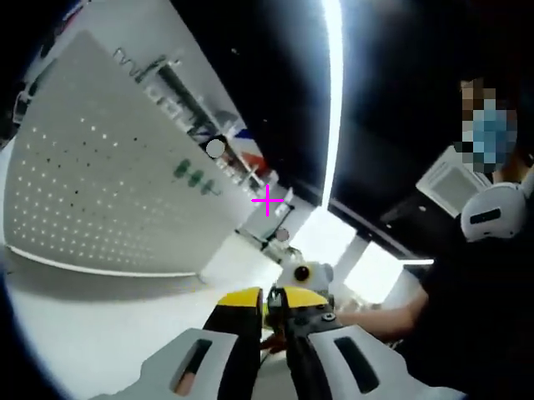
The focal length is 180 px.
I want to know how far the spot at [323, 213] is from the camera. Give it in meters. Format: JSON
{"estimate_m": 5.58}

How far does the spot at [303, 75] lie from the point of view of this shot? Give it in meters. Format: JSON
{"estimate_m": 1.92}

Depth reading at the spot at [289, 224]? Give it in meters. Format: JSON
{"estimate_m": 5.70}

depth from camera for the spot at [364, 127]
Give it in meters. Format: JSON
{"estimate_m": 2.11}

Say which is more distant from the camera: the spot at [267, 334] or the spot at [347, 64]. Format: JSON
{"estimate": "spot at [347, 64]"}

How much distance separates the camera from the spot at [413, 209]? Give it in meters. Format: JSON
{"estimate_m": 2.69}

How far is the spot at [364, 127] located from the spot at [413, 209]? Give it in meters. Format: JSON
{"estimate_m": 2.03}

